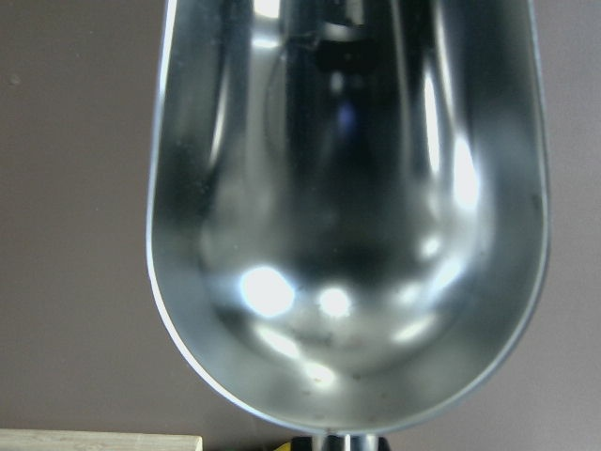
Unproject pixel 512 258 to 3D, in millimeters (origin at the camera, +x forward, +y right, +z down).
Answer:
(189, 92, 15)

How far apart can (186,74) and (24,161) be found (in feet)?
0.573

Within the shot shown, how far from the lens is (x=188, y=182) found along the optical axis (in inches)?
7.11

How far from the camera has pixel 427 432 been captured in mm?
365

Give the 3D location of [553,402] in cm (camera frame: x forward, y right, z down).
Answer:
(35.9, 20.9, 14.8)

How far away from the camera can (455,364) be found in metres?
0.155

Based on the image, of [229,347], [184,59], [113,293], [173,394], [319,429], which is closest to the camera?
[319,429]

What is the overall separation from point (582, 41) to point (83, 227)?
0.360 m

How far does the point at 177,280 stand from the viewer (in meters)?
0.158

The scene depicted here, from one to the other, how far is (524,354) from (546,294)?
0.053 m

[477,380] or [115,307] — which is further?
[115,307]

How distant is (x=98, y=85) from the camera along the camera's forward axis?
0.281 m

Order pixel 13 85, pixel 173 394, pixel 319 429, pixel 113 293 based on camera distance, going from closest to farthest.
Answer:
pixel 319 429, pixel 13 85, pixel 113 293, pixel 173 394

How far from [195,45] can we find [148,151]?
0.121 metres

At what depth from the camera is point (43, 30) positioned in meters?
0.271

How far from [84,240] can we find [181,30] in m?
0.188

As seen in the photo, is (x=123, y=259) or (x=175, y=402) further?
(x=175, y=402)

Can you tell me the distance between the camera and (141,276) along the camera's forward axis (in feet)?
1.048

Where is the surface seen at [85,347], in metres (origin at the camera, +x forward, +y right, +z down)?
(0.335, -0.167, 0.095)

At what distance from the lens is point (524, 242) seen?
191mm

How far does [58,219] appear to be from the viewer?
306mm

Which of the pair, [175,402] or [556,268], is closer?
[556,268]

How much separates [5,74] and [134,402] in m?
0.257
